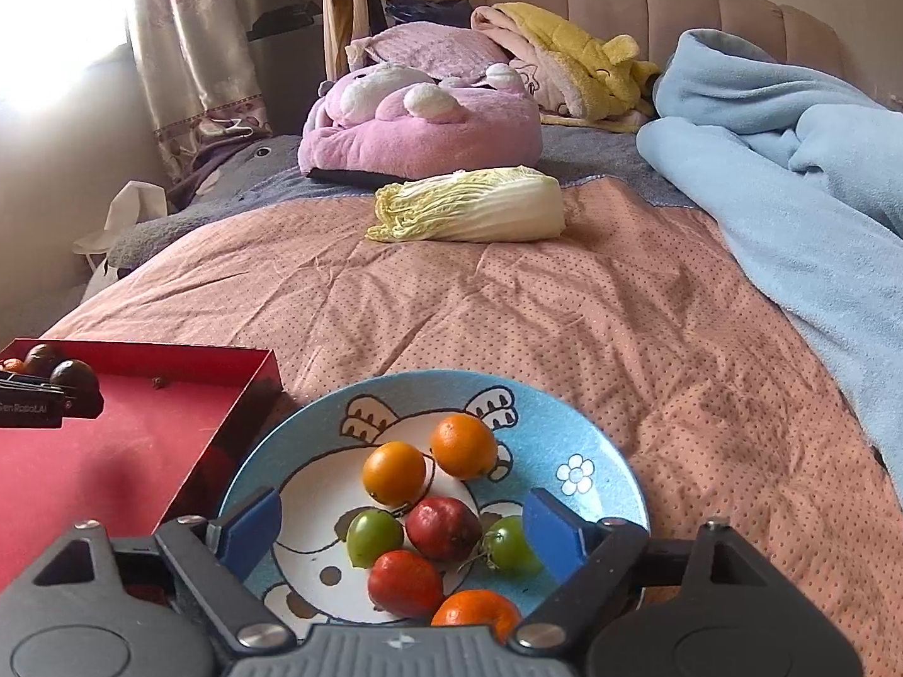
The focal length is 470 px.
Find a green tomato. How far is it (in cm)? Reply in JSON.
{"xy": [373, 531], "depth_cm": 20.4}
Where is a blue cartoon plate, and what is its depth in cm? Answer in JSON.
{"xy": [310, 458], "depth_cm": 25.8}
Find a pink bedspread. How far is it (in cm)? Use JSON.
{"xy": [632, 315], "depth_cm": 32.7}
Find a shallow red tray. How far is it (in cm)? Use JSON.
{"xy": [13, 486], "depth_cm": 25.6}
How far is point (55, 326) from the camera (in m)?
0.439
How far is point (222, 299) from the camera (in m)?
0.426
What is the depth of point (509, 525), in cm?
19.5
